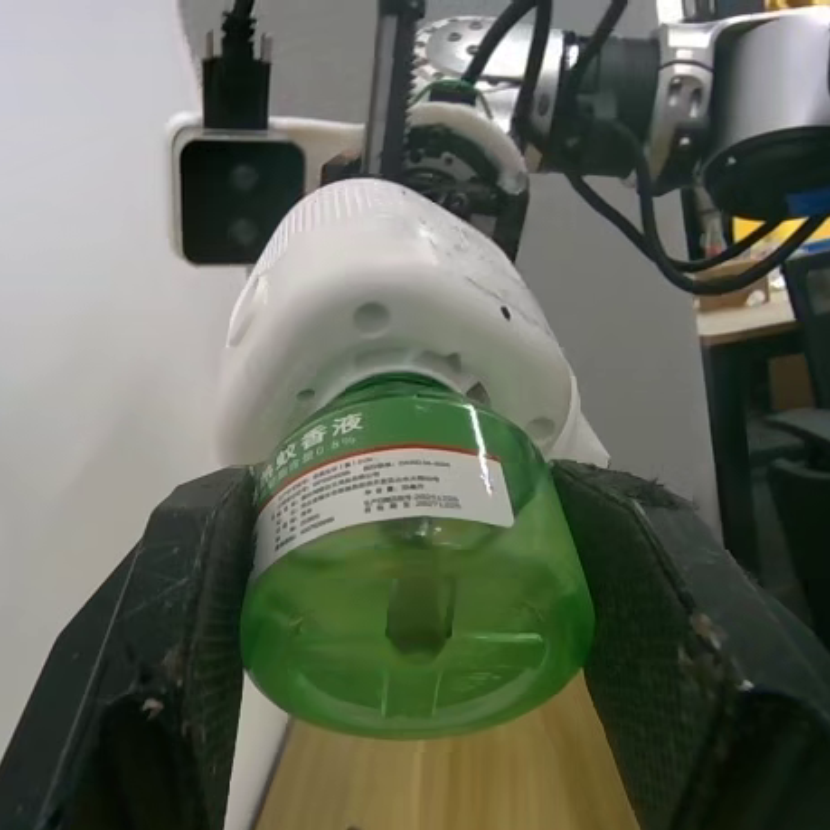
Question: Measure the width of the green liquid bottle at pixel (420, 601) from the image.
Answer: Maybe 3.6 centimetres.

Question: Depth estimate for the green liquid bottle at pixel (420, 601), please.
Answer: 7.7 centimetres or so.

